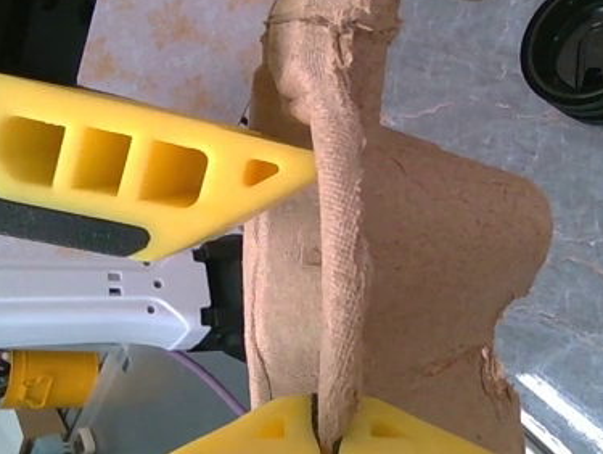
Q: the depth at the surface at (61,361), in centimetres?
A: roughly 84.6 cm
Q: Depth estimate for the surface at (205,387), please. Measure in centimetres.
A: roughly 69.5 cm
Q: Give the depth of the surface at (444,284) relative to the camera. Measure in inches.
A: roughly 4.0 in
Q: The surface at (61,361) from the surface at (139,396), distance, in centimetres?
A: roughly 13.2 cm
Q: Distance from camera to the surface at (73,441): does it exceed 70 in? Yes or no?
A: no
